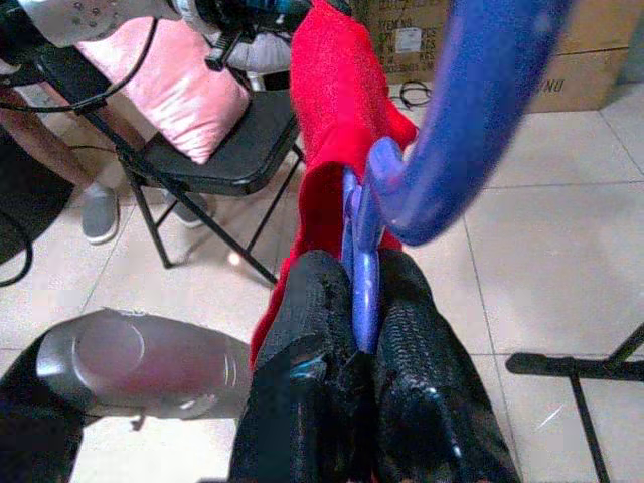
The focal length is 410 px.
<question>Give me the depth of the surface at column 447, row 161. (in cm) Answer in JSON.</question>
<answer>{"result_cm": 6}</answer>
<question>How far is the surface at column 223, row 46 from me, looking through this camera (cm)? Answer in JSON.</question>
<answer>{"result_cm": 31}</answer>
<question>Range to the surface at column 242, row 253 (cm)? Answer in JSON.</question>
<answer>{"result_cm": 107}</answer>
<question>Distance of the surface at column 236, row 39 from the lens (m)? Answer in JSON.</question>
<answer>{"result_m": 0.31}</answer>
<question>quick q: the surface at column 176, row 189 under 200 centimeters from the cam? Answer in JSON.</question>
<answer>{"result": true}</answer>
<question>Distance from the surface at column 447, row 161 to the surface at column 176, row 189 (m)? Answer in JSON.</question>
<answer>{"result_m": 0.94}</answer>
